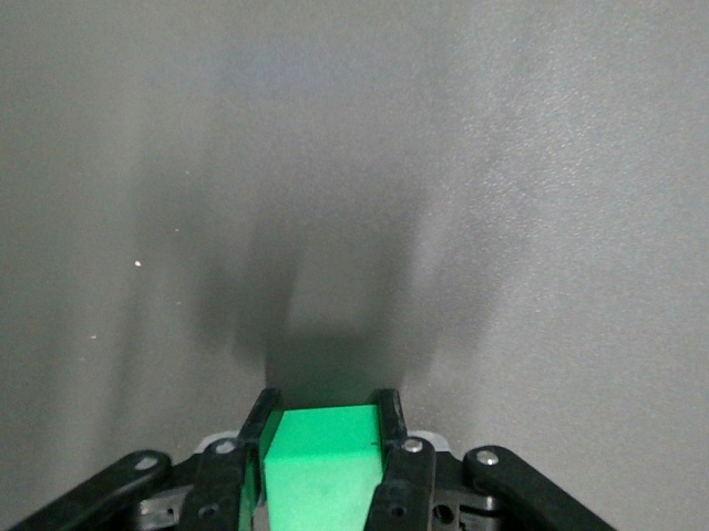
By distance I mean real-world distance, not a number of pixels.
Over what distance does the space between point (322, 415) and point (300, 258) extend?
55 mm

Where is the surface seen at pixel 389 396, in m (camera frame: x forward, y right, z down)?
(0.151, 0.011, 0.044)

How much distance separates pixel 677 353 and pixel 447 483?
101 mm

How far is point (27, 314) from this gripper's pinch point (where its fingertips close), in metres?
0.13

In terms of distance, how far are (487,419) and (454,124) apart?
10.6 cm

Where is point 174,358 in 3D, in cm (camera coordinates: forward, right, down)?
(16.2, -7.0, 3.4)

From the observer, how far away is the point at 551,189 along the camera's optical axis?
0.479 feet

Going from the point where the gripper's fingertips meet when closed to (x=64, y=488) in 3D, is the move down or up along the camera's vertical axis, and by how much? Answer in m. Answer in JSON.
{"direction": "down", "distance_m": 0.026}

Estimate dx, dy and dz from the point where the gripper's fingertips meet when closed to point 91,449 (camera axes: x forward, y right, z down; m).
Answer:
(0.005, -0.096, 0.009)

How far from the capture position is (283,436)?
0.13 meters

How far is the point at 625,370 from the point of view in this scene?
150mm

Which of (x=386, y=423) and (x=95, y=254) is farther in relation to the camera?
(x=95, y=254)

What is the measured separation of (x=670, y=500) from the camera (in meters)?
0.15

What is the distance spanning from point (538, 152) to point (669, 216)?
49 mm

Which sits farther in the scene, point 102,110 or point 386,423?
point 102,110

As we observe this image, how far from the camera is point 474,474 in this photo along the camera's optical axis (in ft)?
0.35

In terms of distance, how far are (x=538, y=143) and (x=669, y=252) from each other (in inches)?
2.30

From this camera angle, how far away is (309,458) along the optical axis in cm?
11.9

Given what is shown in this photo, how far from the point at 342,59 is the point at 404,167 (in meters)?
0.04

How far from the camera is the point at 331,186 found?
152mm

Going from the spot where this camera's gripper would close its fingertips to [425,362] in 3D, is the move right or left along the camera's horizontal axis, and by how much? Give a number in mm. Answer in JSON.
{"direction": "right", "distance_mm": 35}

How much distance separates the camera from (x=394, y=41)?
5.71 inches

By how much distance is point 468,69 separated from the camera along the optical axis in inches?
5.67

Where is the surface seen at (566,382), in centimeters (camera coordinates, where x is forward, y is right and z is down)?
(15.2, 7.4, 4.0)
